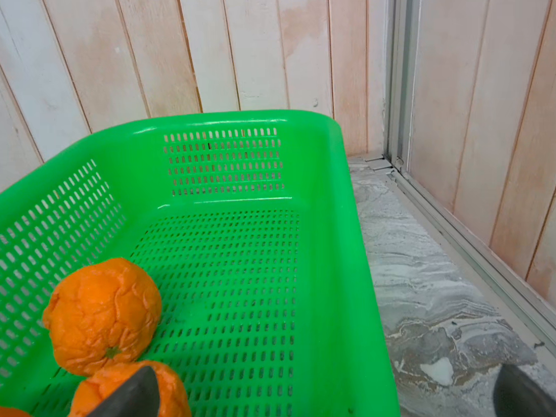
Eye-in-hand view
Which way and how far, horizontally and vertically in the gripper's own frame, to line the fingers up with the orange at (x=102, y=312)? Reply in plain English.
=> Aligning the claw with the orange at (x=102, y=312) in the gripper frame takes 5.4 inches to the left and 2.6 inches down.
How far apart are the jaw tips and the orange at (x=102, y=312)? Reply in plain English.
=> Distance is 7.0 inches.
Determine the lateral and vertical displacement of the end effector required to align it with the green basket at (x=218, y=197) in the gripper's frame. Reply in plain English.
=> It's 5.1 inches to the left and 3.7 inches down.
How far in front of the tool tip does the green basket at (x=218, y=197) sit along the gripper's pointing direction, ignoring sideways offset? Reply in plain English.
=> Still 11.2 inches.
